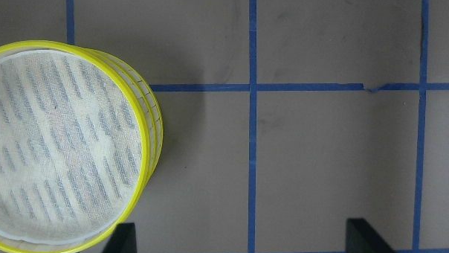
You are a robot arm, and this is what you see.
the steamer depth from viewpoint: 379 millimetres
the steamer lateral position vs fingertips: 182 millimetres to the left
